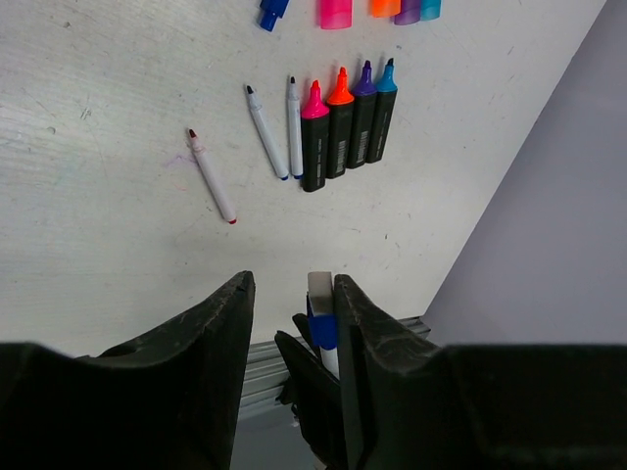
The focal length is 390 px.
Could you say whether the thin white pen at (x=214, y=181) or the pink cap at (x=343, y=20) is closer to the end effector tips?
A. the pink cap
B. the thin white pen
Answer: B. the thin white pen
